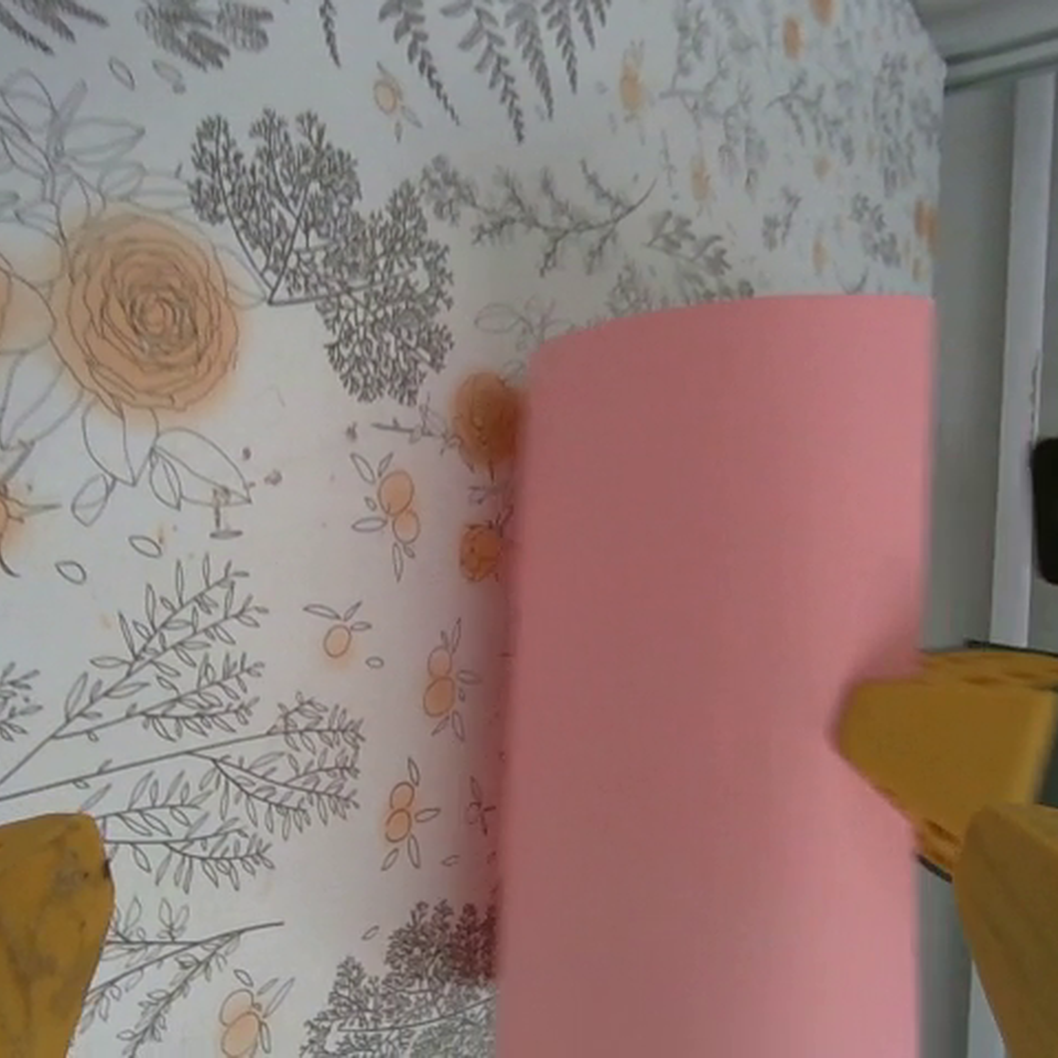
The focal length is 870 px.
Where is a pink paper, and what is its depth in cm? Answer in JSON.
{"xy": [710, 880], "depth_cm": 18.8}
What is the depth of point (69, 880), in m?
0.087
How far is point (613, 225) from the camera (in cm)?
30.9
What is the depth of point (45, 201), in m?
0.160
